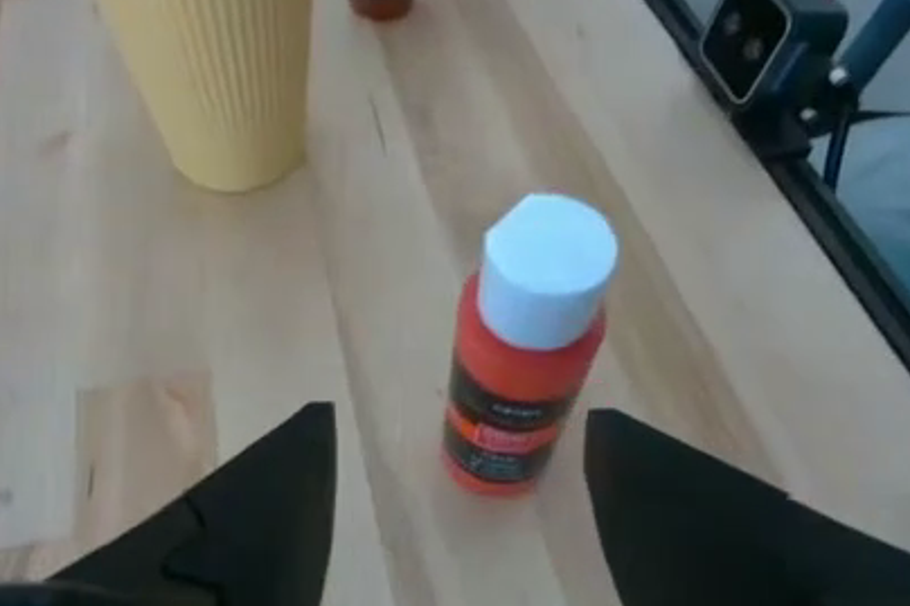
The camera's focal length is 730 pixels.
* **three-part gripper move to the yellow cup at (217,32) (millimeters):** 65 left / 59 up / 141 forward
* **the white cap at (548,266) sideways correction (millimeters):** 20 right
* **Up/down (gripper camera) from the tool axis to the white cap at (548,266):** up
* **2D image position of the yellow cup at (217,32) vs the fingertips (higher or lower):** higher
